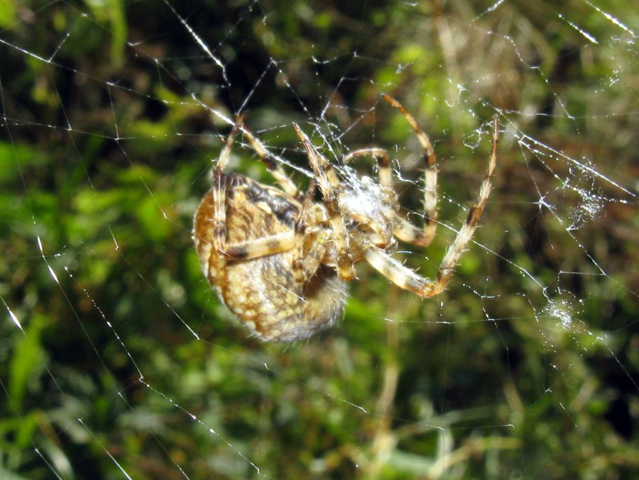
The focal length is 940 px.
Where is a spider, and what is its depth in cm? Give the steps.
Pixel: (316, 237)
Edges: (201, 263), (487, 196)
Apparent size = √((487 − 201)² + (263 − 196)²) = 294 px
True size ≈ 2.6 cm
Depth = focal length × true size / apparent size = 940 × 2.6 / 294 = 8.3 cm
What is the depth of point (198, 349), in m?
0.110
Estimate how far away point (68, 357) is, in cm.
10.4
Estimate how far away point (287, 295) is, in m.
0.083
